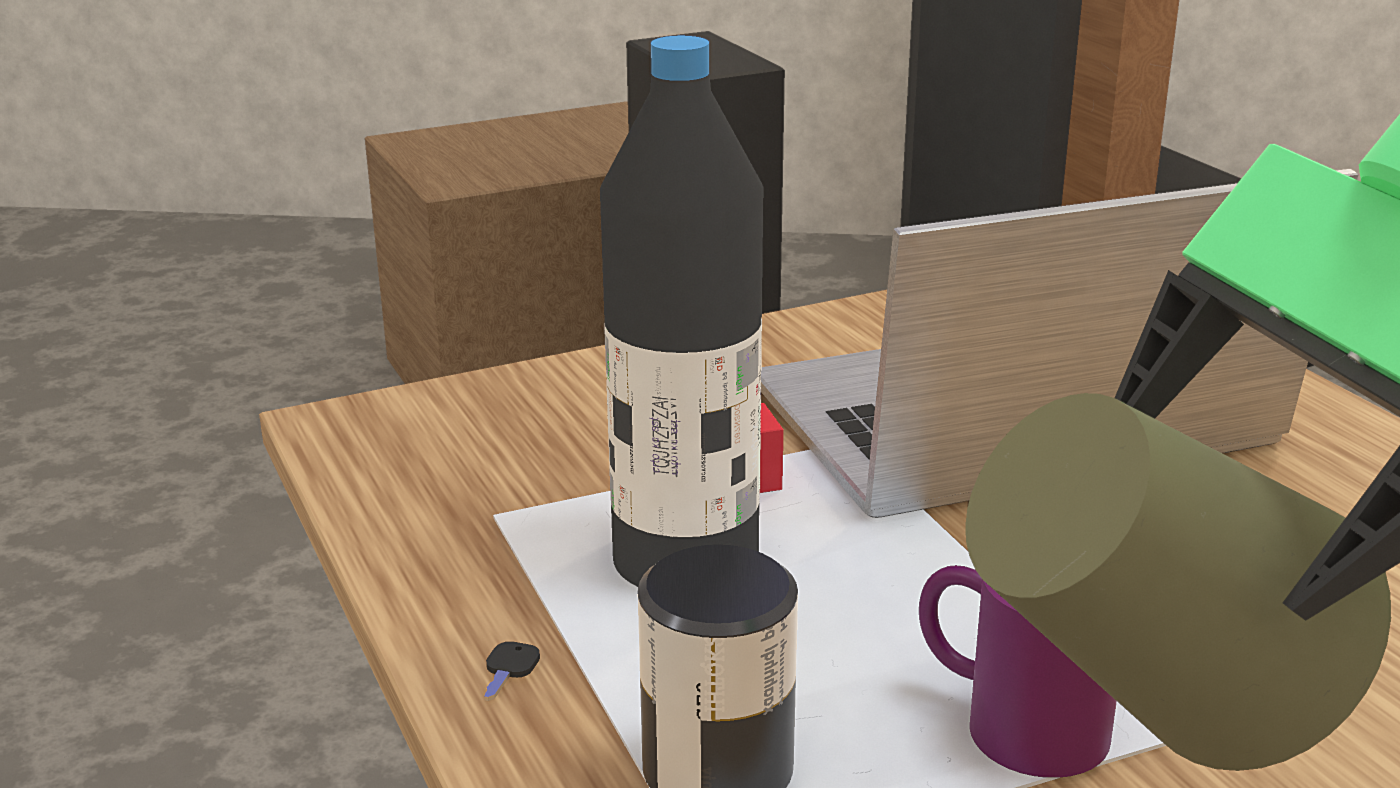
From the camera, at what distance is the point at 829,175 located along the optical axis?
12.790ft

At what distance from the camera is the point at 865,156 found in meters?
3.867

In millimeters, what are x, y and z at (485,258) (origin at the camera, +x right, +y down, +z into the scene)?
(-384, -242, 2848)

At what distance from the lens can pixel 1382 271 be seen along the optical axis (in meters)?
0.437

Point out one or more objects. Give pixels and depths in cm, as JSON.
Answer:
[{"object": "can", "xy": [717, 669], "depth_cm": 71.0}, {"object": "laptop", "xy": [1019, 347], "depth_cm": 96.0}]

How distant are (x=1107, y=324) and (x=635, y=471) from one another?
30.9cm

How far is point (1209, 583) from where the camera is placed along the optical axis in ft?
1.398

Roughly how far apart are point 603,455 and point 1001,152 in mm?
1534

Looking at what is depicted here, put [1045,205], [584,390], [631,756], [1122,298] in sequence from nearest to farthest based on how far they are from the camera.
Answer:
[631,756] < [1122,298] < [584,390] < [1045,205]

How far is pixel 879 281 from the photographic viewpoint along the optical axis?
3.682 metres

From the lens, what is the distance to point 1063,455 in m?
0.445

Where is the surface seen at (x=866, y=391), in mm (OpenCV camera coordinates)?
(118, -2, 1131)

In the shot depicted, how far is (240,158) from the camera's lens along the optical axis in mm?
4047

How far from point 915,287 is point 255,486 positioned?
214.6cm

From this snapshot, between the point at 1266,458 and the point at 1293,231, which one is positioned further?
the point at 1266,458

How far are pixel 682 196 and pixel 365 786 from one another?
1.504 meters

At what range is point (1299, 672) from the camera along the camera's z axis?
44.3 centimetres

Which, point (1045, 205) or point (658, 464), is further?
point (1045, 205)
